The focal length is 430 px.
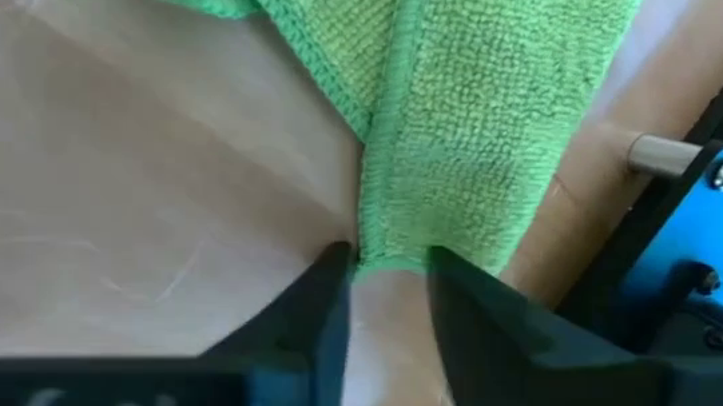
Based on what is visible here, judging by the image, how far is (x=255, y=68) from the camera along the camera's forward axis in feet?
0.26

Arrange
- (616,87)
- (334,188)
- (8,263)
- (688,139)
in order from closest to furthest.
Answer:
1. (8,263)
2. (334,188)
3. (616,87)
4. (688,139)

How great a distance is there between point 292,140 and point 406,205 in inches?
1.39

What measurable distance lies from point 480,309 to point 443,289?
2.0 centimetres

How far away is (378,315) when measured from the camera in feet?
0.39

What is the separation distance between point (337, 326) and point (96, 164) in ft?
0.16

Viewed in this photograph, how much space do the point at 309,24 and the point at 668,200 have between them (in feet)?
0.39

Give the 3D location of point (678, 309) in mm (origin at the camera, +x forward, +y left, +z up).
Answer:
(126, -91, -30)

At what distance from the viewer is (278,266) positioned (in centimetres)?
9.7

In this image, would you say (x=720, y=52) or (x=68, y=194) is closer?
(x=68, y=194)

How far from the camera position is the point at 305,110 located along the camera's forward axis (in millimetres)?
87

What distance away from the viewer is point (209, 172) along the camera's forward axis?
3.23 inches

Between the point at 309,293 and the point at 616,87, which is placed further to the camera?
the point at 616,87

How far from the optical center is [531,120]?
106mm

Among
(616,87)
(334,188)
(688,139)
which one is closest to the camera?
(334,188)

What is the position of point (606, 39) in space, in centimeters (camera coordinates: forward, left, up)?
(10.7, -6.1, 4.1)

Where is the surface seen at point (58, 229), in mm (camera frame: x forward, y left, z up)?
(73, 52, -4)

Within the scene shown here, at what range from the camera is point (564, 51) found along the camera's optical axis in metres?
0.10

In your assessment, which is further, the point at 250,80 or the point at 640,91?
the point at 640,91

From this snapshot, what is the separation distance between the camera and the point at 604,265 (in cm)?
14.6

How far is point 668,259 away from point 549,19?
8.6cm

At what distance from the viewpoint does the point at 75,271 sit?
7.7 cm

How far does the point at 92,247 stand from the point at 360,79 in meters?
0.06
